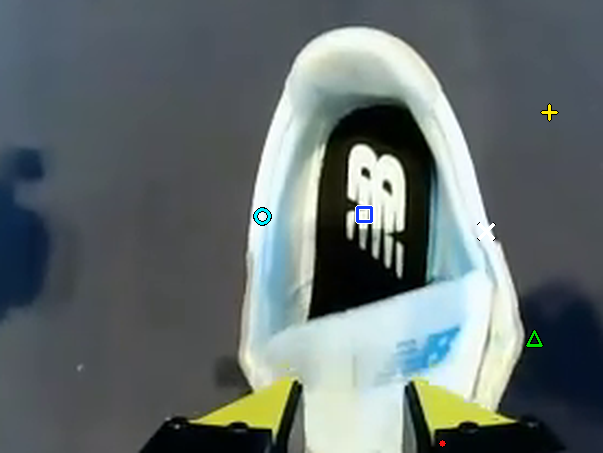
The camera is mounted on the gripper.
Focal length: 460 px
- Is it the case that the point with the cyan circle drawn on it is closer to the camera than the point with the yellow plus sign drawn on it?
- Yes.
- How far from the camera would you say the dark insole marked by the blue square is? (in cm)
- Maybe 21.3 cm.
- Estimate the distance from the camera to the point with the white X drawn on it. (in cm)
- I'd say 15.6 cm.
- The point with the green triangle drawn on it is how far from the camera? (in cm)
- Somewhere near 22.6 cm.
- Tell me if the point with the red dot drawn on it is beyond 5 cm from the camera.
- Yes.
